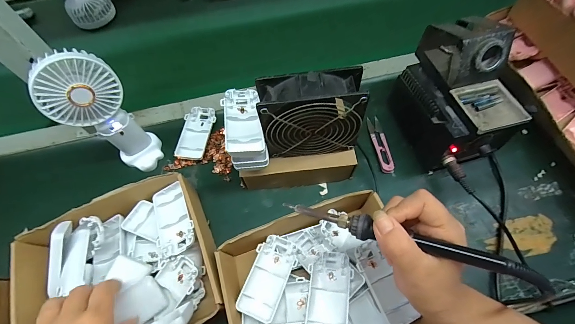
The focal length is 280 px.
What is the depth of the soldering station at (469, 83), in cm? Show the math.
Endpoints: (438, 24), (468, 160)
True size ≈ 19.6 cm
Size in pixels = √((468 - 438)² + (160 - 24)²) = 139 px
Depth = focal length × true size / size in pixels = 280 × 19.6 / 139 = 39.5 cm
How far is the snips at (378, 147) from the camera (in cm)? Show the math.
Endpoints: (373, 116), (391, 173)
True size ≈ 9.5 cm
Size in pixels = √((391 - 373)² + (173 - 116)²) = 60 px
Depth = focal length × true size / size in pixels = 280 × 9.5 / 60 = 44.3 cm
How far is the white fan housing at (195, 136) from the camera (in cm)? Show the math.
Endpoints: (202, 107), (188, 159)
True size ≈ 9.0 cm
Size in pixels = √((202 - 188)² + (159 - 107)²) = 54 px
Depth = focal length × true size / size in pixels = 280 × 9.0 / 54 = 46.7 cm
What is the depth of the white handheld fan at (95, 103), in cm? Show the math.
Endpoints: (28, 74), (164, 155)
True size ≈ 21.3 cm
Size in pixels = √((164 - 28)² + (155 - 74)²) = 158 px
Depth = focal length × true size / size in pixels = 280 × 21.3 / 158 = 37.7 cm
